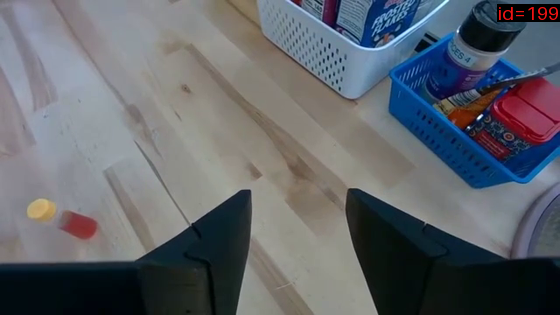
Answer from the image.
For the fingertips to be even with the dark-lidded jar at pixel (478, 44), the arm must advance 0.17 m.
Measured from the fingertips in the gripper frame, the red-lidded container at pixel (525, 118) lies 0.19 m to the right, 0.00 m up and 0.13 m forward.
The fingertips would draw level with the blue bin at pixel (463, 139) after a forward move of 0.15 m.
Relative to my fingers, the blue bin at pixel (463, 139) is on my right.
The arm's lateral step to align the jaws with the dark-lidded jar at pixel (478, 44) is 0.17 m to the right.
